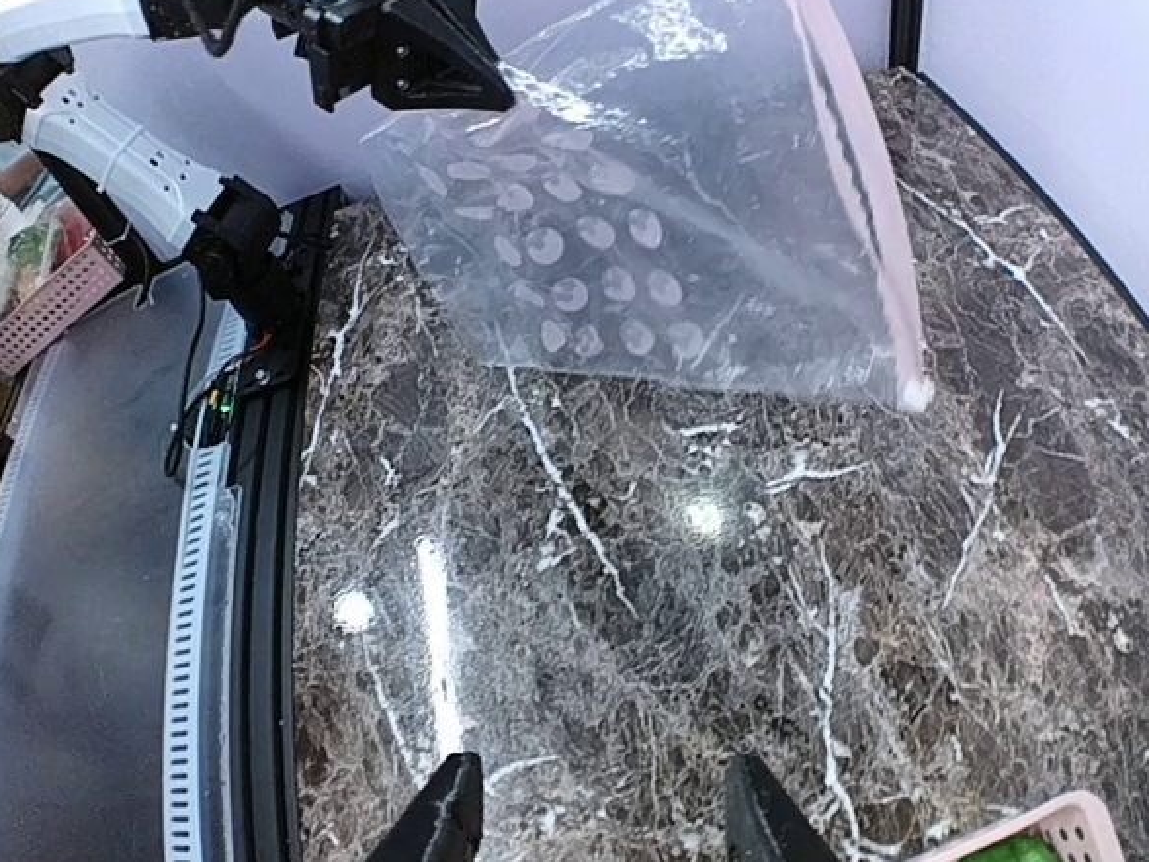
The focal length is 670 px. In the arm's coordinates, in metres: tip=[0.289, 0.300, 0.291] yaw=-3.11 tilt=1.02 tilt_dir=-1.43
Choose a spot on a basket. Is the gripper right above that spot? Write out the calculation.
Basket: pixel (1073, 823)
Spot straight below the gripper: (696, 812)
Error right in the image: about 0.182 m
Error up in the image: about -0.036 m
Image right, in the arm's axes = (cos(yaw), sin(yaw)) = (cos(-3.11), sin(-3.11)) = (-1.000, -0.032)
Image up, in the arm's axes = (-sin(yaw), cos(yaw)) = (0.032, -1.000)
Move = error right * image right + error up * image up = 0.182 * (-1.000, -0.032) + (-0.036) * (0.032, -1.000) = (-0.183, 0.030) m
Goal = tip + move = (0.289, 0.300) + (-0.183, 0.030) = (0.106, 0.330) m
Length of the move = sqrt((-0.183)^2 + 0.030^2) = 0.185 m
Lined up (within 0.02 m)? 0.185 >= 0.02, so no
